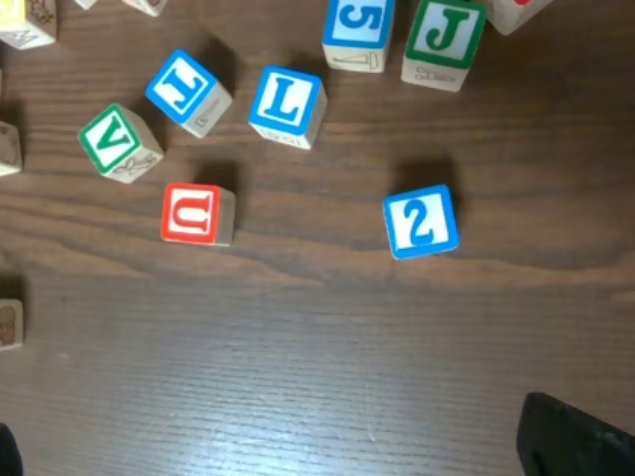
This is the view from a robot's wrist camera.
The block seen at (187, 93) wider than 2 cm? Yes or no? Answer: yes
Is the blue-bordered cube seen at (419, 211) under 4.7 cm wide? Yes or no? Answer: yes
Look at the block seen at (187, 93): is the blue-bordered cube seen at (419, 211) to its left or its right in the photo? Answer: right
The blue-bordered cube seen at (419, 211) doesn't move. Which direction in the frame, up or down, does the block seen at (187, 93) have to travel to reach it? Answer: down
